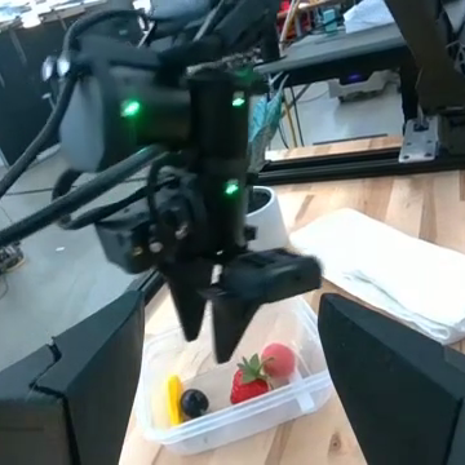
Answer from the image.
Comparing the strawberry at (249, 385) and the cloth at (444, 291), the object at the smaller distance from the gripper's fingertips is the strawberry.
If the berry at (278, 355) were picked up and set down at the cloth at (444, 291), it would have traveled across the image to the right.
